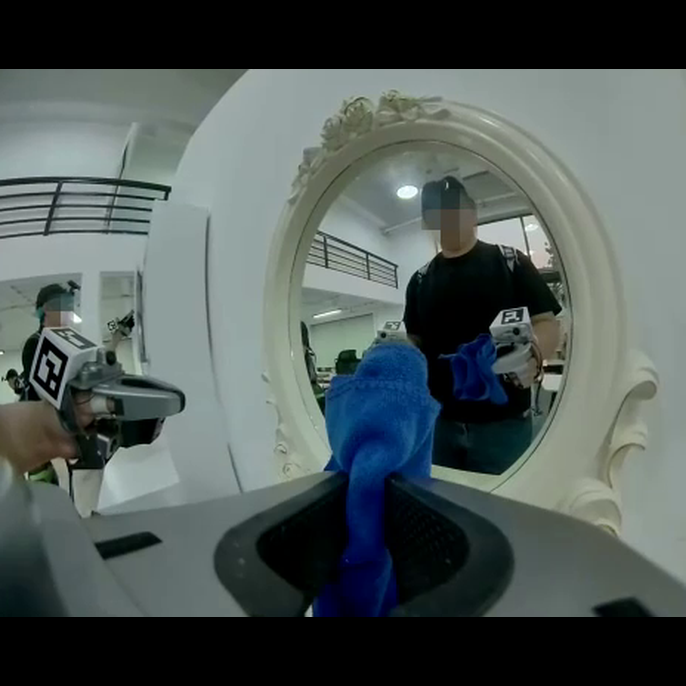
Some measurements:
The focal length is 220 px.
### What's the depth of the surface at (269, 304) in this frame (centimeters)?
The depth is 45.4 centimetres.

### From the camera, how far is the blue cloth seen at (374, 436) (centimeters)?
It's roughly 9.5 centimetres from the lens.

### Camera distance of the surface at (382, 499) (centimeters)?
I'd estimate 8.7 centimetres.

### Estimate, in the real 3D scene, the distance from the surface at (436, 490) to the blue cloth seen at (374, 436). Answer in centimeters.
I get 3.6 centimetres.

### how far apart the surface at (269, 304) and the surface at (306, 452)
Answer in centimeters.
Roughly 30.7 centimetres in a straight line.

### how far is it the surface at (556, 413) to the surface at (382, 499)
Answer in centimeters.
22.6 centimetres

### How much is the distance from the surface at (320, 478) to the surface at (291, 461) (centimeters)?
Roughly 43.8 centimetres in a straight line.

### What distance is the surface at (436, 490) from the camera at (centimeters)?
I'd say 7.2 centimetres.

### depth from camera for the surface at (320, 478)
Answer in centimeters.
Roughly 9.0 centimetres.

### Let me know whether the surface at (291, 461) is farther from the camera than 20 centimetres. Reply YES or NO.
YES

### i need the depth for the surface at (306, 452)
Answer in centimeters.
Looks like 41.0 centimetres.

